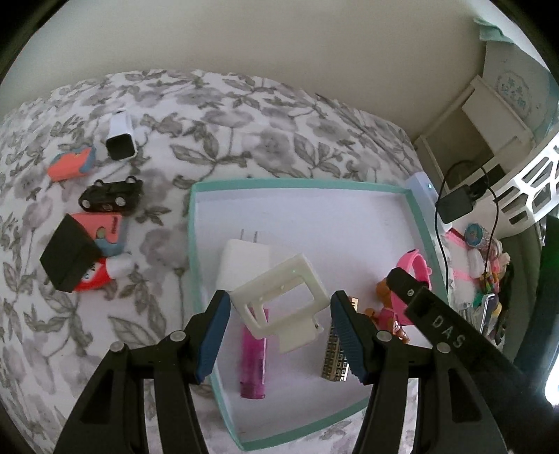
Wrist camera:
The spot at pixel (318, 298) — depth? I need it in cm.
Approx. 11.6 centimeters.
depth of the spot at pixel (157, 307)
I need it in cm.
Approx. 15.4 centimeters.
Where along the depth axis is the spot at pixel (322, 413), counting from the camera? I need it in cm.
Approx. 15.3 centimeters.
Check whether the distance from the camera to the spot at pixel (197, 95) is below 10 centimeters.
No.
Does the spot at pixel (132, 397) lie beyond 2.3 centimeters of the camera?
Yes.
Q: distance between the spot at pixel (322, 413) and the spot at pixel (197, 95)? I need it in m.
Approx. 0.432 meters.
